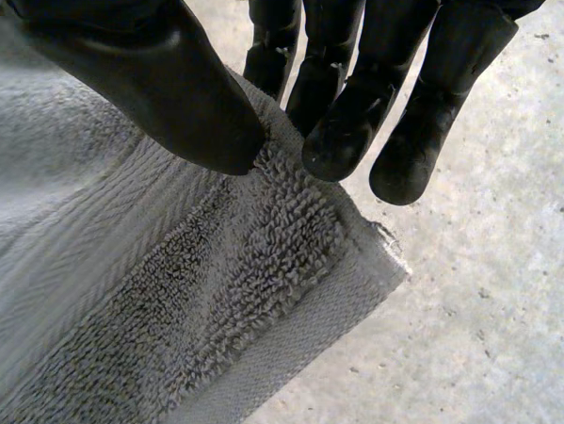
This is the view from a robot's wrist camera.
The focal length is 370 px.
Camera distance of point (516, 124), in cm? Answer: 59.9 cm
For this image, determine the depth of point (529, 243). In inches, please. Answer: 21.6 in
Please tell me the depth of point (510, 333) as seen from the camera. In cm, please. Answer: 52.0 cm
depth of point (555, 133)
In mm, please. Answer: 590 mm
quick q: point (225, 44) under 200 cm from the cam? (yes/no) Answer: Yes
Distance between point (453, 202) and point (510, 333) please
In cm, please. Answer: 20.1 cm
